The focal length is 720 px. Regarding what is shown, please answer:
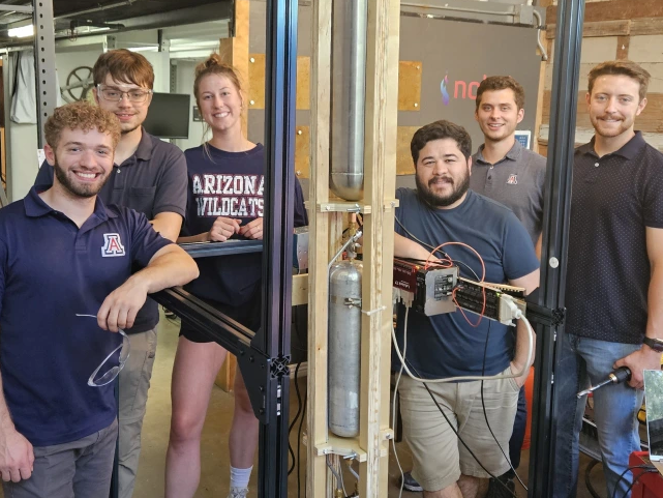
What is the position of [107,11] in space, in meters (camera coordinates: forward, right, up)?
(4.91, -1.56, 1.65)

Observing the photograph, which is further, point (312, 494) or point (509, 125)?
point (509, 125)

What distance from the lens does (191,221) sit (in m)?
2.55

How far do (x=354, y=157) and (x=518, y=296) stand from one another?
560 mm

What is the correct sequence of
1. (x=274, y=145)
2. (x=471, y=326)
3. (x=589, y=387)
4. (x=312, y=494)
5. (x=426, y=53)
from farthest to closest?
1. (x=426, y=53)
2. (x=589, y=387)
3. (x=471, y=326)
4. (x=312, y=494)
5. (x=274, y=145)

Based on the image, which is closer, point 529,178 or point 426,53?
point 529,178

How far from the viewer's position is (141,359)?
241 centimetres

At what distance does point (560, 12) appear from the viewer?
5.27ft

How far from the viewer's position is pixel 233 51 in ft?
12.8

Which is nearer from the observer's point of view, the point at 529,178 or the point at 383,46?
the point at 383,46

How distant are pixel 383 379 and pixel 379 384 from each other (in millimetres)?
19

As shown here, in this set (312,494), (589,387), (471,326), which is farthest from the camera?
(589,387)

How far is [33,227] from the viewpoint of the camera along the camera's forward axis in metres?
1.73

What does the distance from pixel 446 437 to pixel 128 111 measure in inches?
57.5

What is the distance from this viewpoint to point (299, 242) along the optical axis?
1621 millimetres

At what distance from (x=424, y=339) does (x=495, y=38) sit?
326 cm

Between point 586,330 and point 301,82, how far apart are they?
7.22 feet

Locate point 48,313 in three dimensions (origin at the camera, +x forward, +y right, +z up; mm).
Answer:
(1743, -680, -151)

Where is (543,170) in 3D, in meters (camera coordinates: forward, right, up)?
(2.84, 0.85, 0.32)

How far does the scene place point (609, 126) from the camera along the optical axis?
8.02 ft

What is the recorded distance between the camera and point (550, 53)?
17.9 ft

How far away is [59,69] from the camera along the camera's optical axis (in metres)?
8.56

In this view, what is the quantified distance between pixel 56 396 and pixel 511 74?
13.3 ft
